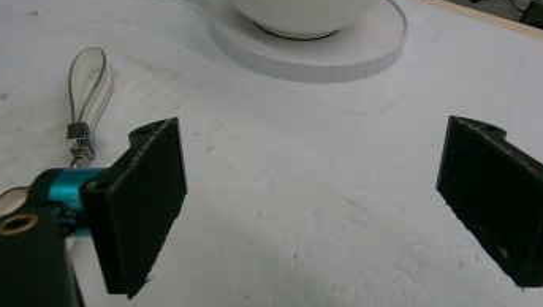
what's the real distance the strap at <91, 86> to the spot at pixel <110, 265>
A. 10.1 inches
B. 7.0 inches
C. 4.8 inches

B.

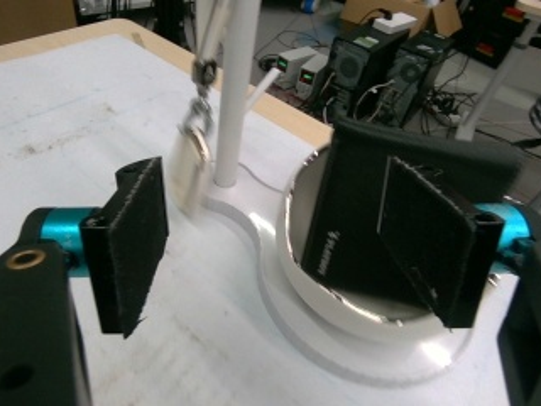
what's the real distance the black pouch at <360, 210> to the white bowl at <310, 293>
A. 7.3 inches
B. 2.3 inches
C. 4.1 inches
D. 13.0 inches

B.

